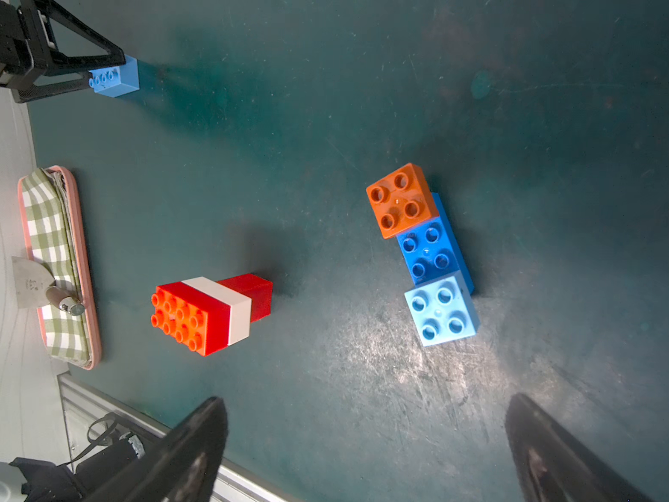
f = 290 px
[request] Give the along-axis distance from the fingertip plane to the blue brick at [443, 311]. Use centimeters.
[reply] 7.0 centimeters
[request] By how much should the gripper move forward to bring its tips level with the orange brick at [400, 196]? Use centimeters.
[reply] 10.2 centimeters
[request] Vertical misalignment, gripper frame, to the orange brick at [400, 196]: how much and which way? Use centimeters.
[reply] up 4.0 centimeters
[request] Before grasping the blue brick at [443, 311], should you move the gripper right?
[reply] yes
